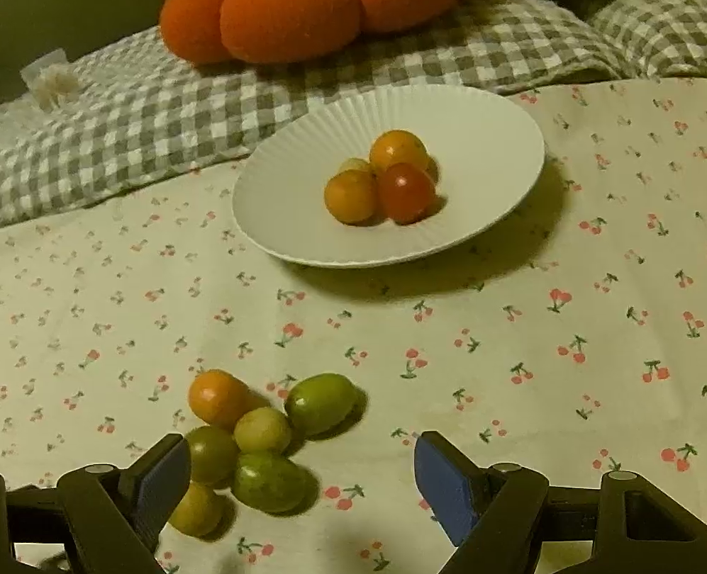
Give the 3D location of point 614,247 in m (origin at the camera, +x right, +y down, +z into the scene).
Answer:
(0.153, -0.024, 0.284)

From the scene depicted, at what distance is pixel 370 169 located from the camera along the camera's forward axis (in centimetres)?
36.0

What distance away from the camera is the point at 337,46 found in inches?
17.09

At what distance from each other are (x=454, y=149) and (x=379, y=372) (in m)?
0.185

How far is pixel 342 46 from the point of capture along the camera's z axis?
0.471 meters

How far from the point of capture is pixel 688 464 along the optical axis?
0.609 ft

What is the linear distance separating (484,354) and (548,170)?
0.548ft

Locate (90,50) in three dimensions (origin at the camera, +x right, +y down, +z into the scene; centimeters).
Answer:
(-50.5, -47.7, 87.8)

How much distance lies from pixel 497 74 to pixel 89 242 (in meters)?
0.394

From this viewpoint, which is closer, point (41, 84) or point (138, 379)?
point (138, 379)

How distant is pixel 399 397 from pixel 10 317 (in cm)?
35.6

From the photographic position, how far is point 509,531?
7.3 centimetres

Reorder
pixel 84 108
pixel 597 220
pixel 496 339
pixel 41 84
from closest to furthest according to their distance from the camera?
pixel 496 339 → pixel 597 220 → pixel 84 108 → pixel 41 84

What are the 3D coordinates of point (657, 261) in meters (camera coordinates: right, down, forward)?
(0.174, -0.016, 0.268)

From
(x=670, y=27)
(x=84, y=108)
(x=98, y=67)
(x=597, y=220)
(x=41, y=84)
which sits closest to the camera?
(x=597, y=220)

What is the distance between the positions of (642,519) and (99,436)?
0.954 feet

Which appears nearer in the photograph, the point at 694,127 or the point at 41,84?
the point at 694,127

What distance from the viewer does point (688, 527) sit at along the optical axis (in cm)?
6.6

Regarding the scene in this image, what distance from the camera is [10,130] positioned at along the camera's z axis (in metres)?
0.722

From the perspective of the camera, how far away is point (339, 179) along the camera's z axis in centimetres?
33.9

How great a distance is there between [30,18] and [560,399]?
1.161 m

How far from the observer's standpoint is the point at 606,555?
0.201 feet

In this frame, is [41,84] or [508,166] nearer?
[508,166]
